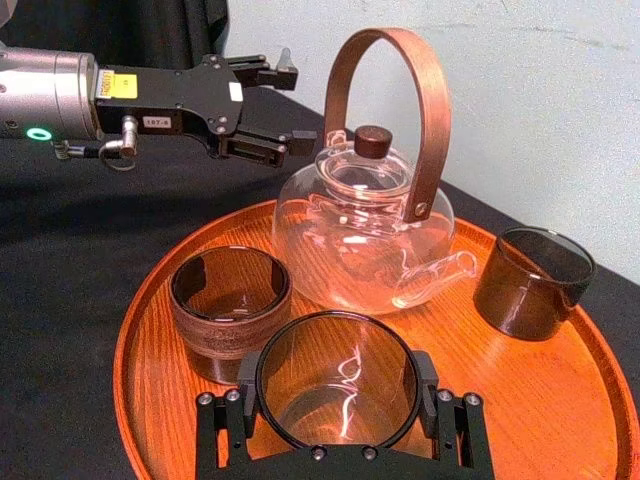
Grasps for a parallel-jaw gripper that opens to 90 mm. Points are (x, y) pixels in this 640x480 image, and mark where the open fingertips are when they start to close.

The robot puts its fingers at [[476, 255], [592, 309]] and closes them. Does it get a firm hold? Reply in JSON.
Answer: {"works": true}

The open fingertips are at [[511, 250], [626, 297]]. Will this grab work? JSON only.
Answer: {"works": false, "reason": "slips"}

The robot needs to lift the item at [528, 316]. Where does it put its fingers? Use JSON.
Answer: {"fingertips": [[472, 258], [592, 311]]}

